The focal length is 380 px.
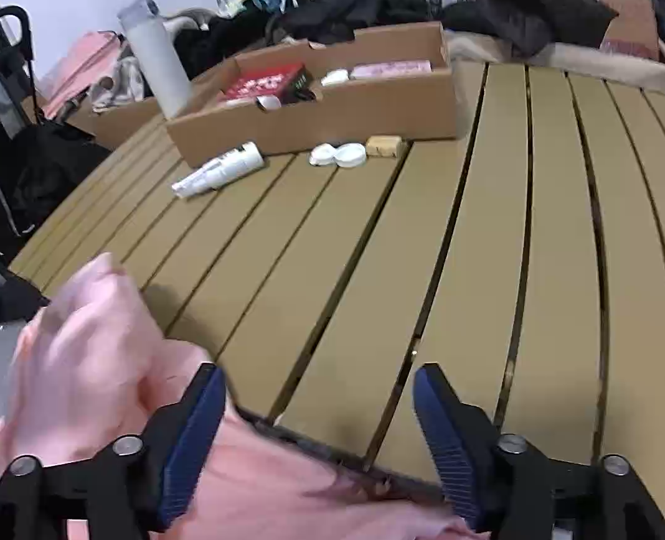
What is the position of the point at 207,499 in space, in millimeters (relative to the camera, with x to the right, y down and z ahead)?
(-61, 114, 158)

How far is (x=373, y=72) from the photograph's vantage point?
1.451 ft

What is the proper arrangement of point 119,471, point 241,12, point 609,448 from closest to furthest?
point 119,471 < point 609,448 < point 241,12

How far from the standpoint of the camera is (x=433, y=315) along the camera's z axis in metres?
0.226

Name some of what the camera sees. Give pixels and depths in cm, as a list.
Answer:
- tan block (383, 145): 33.5 cm
- tall white bottle (155, 53): 47.1 cm
- white tube (216, 172): 36.5 cm
- cardboard box (327, 116): 34.3 cm
- pink cloth (264, 520): 14.9 cm

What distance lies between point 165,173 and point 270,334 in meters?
0.311

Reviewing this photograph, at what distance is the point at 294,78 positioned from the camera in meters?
0.459

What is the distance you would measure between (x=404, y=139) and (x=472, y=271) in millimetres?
168

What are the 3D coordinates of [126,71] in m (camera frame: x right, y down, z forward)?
(-0.503, -0.490, 0.752)

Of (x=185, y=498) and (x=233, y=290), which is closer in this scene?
(x=185, y=498)

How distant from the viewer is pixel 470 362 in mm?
200

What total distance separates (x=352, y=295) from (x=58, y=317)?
0.609ft

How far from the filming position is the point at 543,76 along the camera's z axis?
0.404m

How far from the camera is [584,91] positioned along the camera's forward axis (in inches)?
14.35

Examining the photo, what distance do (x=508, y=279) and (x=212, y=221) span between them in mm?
259

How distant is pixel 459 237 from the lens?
261 mm

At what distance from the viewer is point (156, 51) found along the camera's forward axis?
0.469 m

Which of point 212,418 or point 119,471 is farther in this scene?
point 212,418
